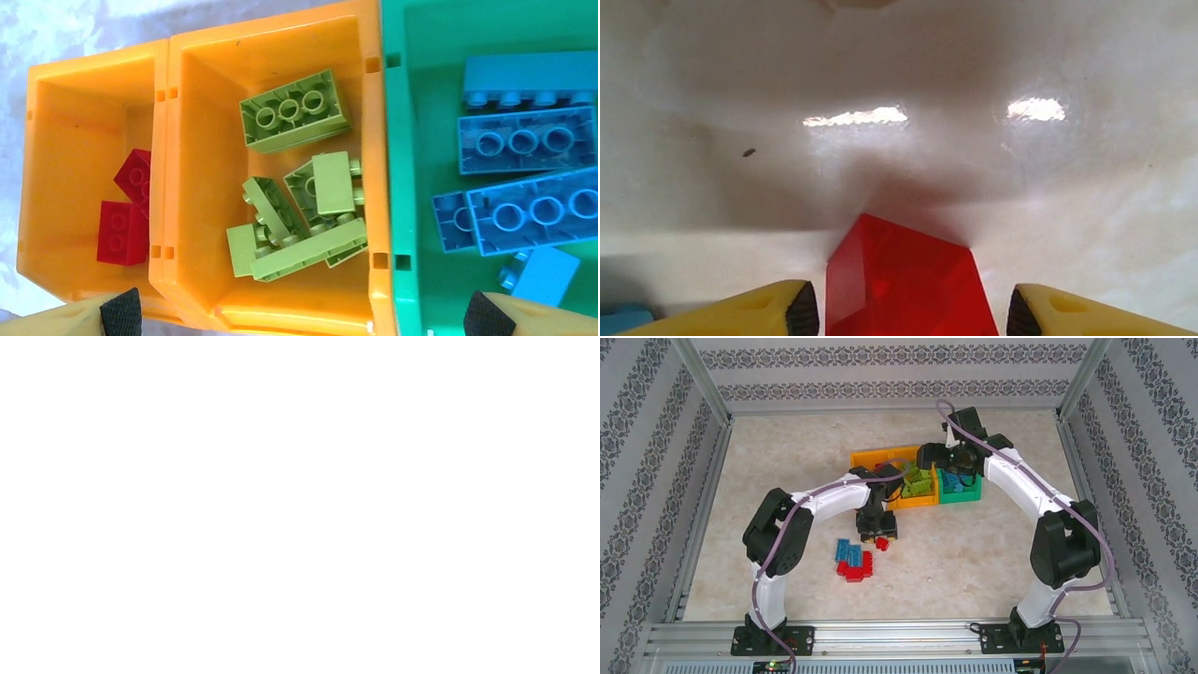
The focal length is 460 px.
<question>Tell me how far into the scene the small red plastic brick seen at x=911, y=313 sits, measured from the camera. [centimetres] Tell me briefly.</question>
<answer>It's 8.8 cm away.</answer>
